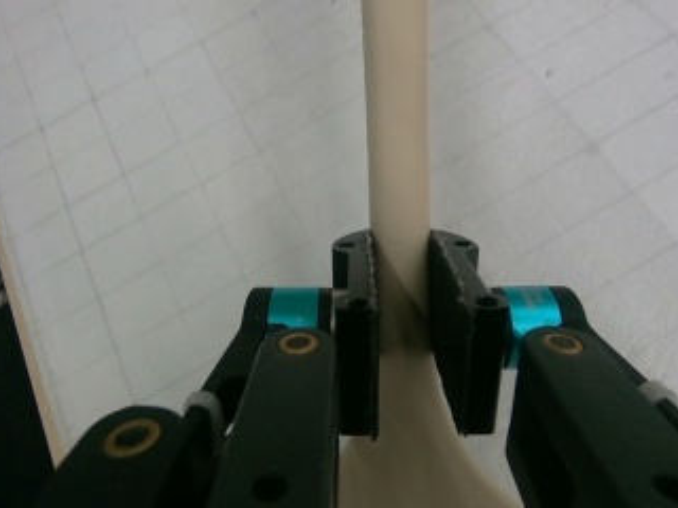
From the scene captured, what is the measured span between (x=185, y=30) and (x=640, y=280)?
18.8 centimetres

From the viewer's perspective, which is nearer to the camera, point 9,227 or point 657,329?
point 657,329

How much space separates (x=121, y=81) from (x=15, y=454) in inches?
5.41

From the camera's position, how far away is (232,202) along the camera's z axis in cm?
16.0

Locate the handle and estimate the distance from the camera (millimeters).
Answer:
[397,117], 85 millimeters

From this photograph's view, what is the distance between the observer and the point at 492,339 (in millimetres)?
71

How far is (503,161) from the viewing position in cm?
14.9

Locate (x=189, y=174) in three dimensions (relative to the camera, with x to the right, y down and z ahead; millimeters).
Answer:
(-53, -28, 166)

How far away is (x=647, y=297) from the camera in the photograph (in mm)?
130

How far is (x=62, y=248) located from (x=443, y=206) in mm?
134

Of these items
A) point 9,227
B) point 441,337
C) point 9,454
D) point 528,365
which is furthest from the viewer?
point 9,227

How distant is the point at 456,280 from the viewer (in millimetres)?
77

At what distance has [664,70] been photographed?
0.149 m

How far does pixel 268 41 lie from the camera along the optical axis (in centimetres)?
17.9

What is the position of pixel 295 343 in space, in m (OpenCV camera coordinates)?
(-0.006, 0.013, 0.066)

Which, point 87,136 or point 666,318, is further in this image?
point 87,136

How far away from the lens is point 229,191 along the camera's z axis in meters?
0.162

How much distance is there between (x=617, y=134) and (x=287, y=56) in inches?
4.71
